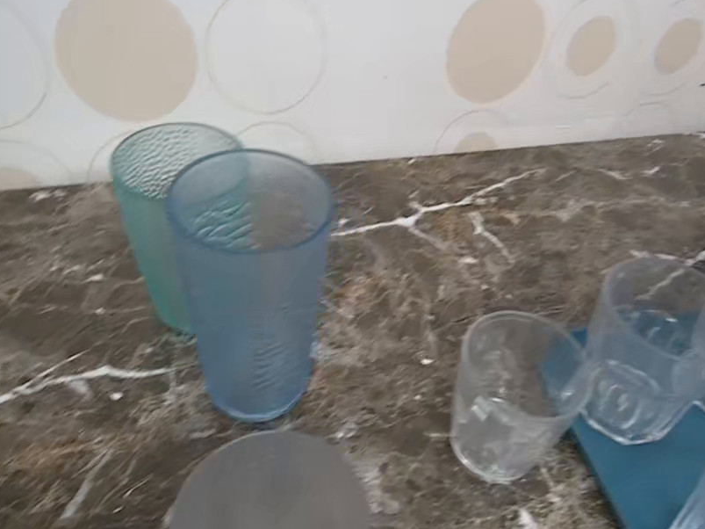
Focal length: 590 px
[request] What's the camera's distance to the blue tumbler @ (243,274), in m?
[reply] I'd estimate 0.279 meters.
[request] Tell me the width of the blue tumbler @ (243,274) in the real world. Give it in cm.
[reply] 7.3 centimeters wide.
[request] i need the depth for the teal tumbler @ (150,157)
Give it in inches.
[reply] Roughly 14.5 inches.
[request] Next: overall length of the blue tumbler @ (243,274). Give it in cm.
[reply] It's 14.8 centimeters long.
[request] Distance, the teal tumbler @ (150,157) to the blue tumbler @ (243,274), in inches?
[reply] My estimate is 5.5 inches.
